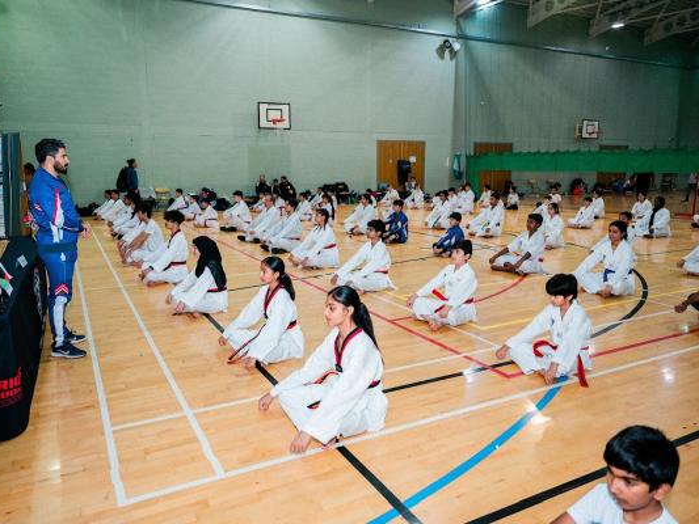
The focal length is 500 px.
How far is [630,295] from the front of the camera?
8.09m

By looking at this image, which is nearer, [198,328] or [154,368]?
[154,368]

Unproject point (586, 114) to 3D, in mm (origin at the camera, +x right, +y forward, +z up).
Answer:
(14269, 30687, 8876)

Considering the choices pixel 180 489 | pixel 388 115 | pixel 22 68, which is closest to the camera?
pixel 180 489

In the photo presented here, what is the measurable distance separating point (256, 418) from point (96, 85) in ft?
58.5

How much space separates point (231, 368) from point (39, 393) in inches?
65.9

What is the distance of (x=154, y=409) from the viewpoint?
13.7 feet

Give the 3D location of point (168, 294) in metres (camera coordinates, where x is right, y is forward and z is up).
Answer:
(-2.72, 7.52, -0.48)

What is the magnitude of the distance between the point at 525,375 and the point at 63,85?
60.6 feet

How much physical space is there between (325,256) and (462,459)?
22.0 feet

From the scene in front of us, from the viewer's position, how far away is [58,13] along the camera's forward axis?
16985 millimetres

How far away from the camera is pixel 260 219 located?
43.2 feet

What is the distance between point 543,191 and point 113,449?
2975 cm

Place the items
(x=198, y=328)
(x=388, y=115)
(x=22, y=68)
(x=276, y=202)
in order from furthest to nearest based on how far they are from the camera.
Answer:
(x=388, y=115) → (x=22, y=68) → (x=276, y=202) → (x=198, y=328)

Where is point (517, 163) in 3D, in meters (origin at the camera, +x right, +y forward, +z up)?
(7.74, 23.46, 4.57)

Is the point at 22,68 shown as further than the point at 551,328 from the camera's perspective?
Yes

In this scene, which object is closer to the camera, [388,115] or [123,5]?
[123,5]

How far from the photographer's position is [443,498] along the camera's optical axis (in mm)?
3092

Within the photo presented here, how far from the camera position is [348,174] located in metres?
23.5

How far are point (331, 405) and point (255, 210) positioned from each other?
51.8ft

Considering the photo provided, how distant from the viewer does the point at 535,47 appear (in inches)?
1096

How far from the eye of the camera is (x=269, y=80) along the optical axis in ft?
68.7

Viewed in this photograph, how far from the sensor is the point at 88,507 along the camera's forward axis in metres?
2.94
